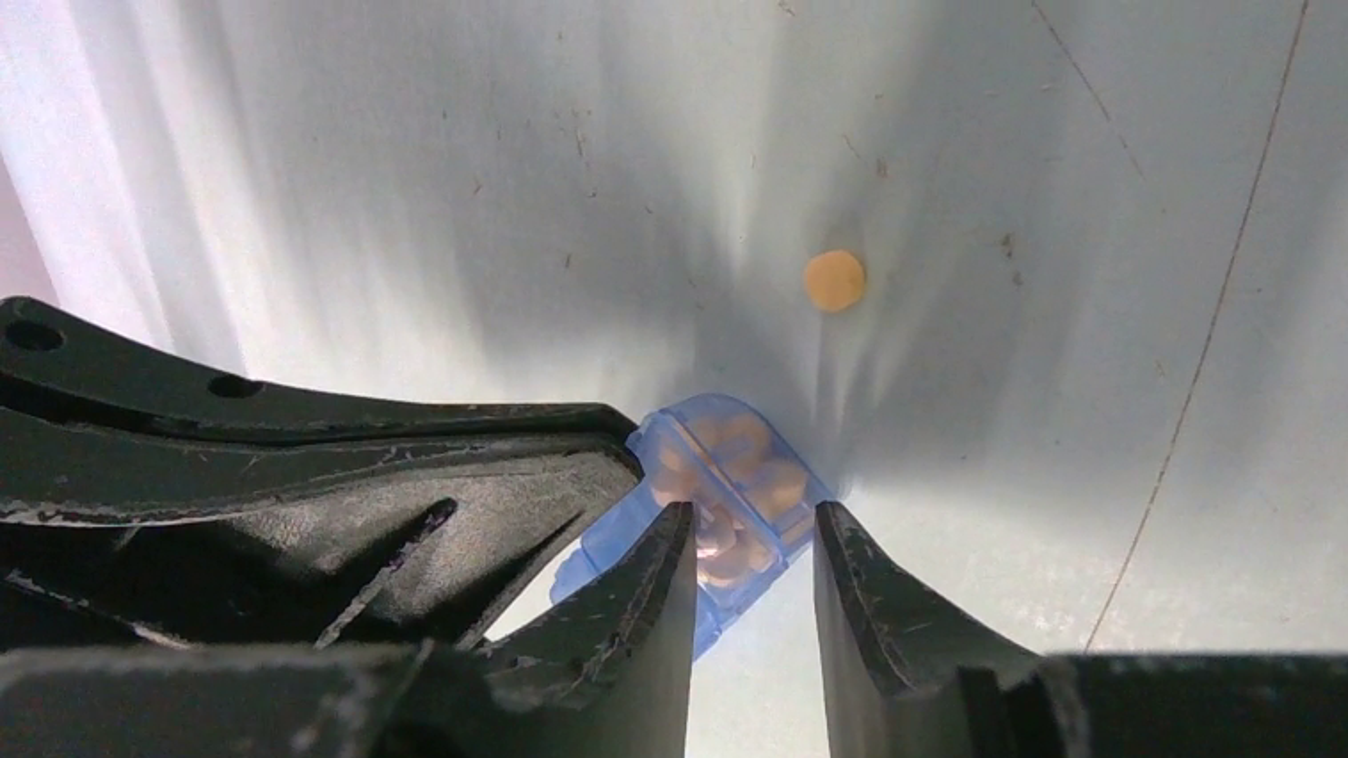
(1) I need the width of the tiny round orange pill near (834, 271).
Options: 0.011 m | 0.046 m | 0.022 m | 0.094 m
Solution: 0.011 m
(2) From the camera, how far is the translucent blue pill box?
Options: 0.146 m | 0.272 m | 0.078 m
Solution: 0.146 m
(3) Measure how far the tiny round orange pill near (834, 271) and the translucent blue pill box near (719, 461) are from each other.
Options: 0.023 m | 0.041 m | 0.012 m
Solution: 0.041 m
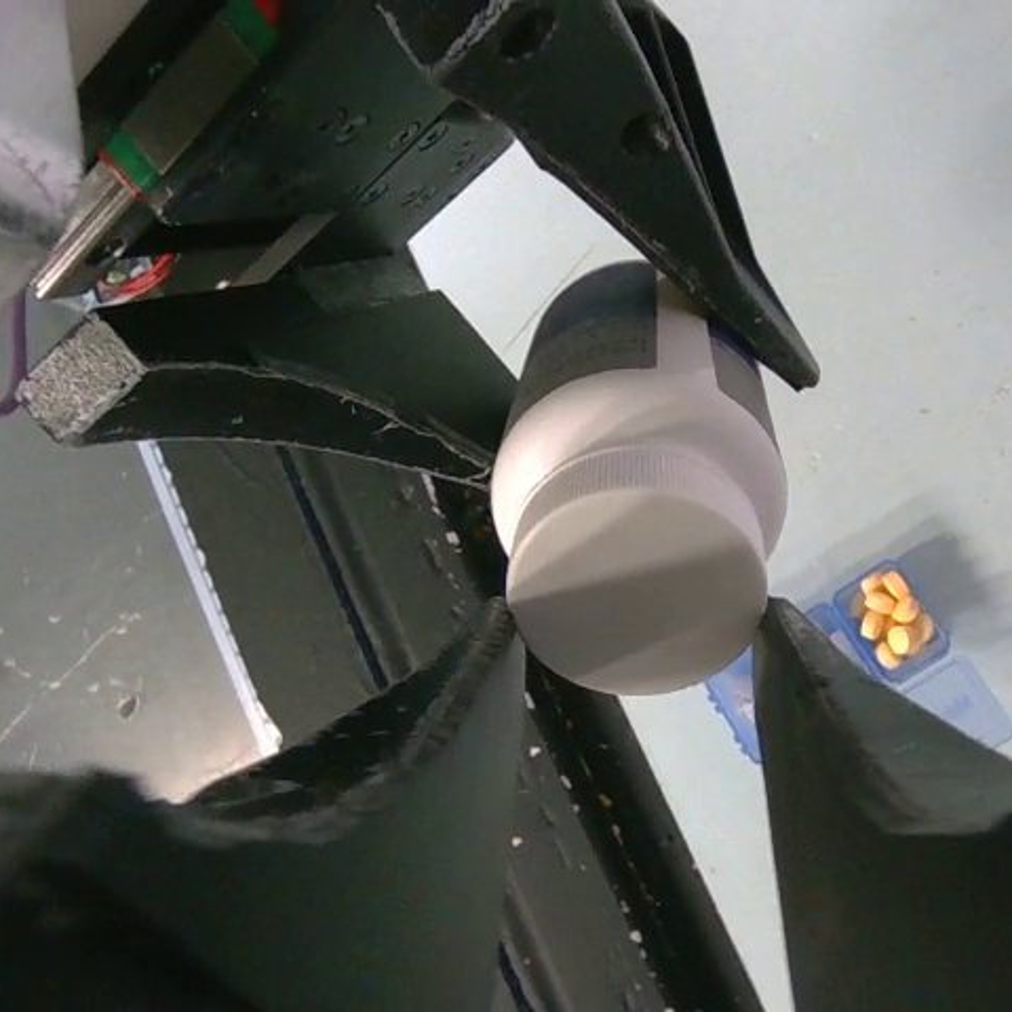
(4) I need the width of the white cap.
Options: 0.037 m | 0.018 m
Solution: 0.037 m
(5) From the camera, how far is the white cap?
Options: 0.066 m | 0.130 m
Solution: 0.130 m
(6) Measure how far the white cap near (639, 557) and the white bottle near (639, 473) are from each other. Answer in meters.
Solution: 0.012 m
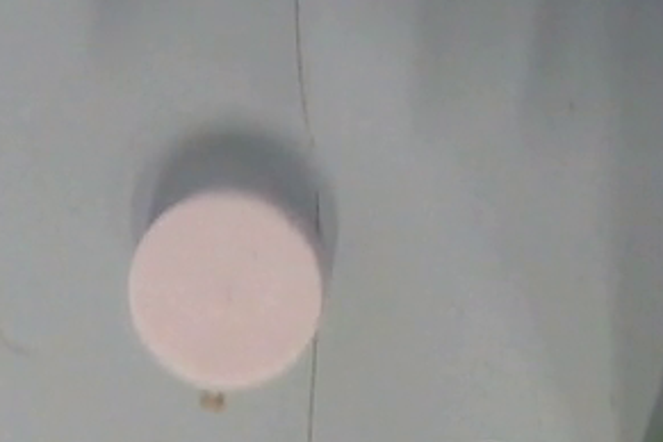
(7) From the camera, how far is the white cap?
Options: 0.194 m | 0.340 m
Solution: 0.194 m
